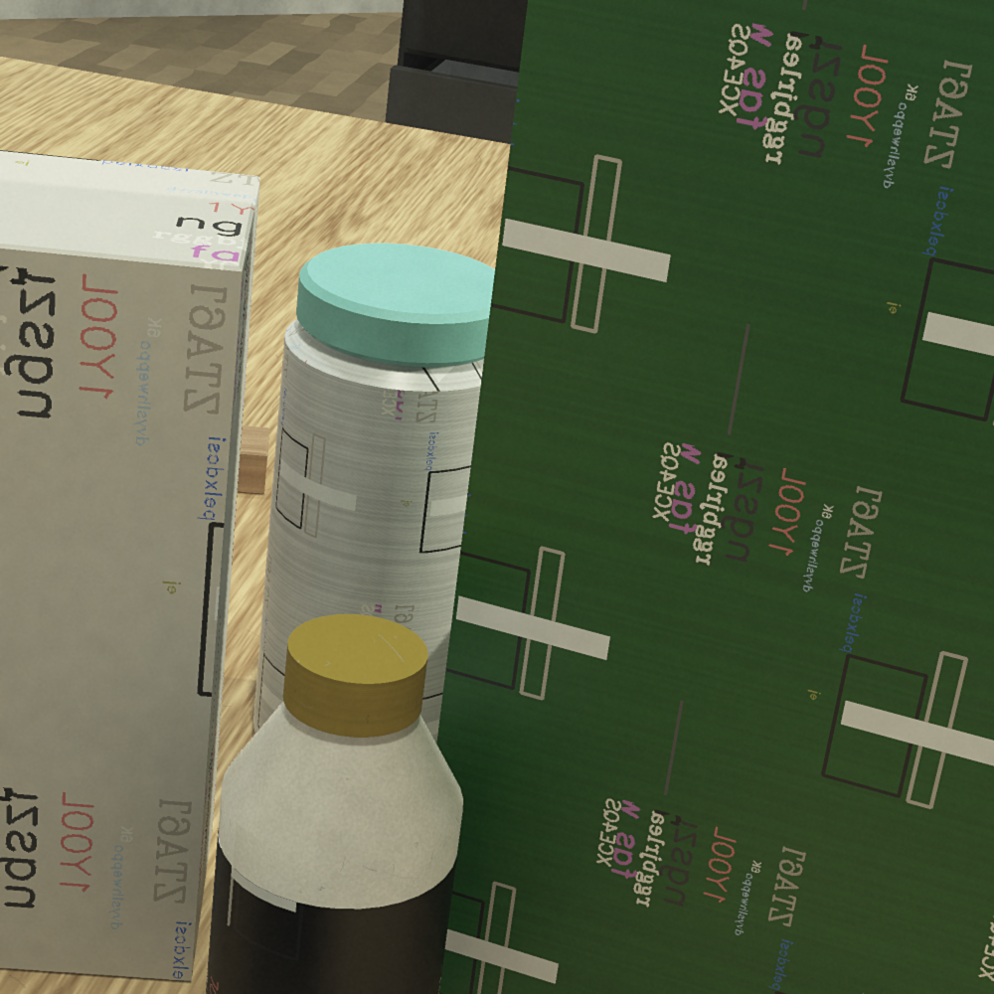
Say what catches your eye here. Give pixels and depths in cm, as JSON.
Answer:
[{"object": "jar", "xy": [374, 449], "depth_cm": 57.9}]

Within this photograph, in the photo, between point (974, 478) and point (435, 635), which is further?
point (435, 635)

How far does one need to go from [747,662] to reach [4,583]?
0.168 m

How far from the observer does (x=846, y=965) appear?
19.44 inches

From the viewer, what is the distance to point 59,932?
0.536m

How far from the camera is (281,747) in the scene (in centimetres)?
46.3

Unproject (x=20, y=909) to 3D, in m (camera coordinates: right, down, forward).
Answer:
(-0.116, 0.101, 0.532)

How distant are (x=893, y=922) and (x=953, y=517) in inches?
3.90

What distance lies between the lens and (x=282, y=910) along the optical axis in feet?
1.519

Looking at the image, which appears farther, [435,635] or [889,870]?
[435,635]

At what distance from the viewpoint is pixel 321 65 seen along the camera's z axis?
3.787 m

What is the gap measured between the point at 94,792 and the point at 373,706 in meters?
0.099

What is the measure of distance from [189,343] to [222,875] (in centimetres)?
11.6

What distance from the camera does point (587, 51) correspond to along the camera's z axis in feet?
1.430

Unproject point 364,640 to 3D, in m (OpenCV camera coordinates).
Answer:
(-0.028, 0.031, 0.467)

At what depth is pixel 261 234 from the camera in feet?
3.513

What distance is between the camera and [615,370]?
459mm

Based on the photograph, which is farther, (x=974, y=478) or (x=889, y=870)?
(x=889, y=870)
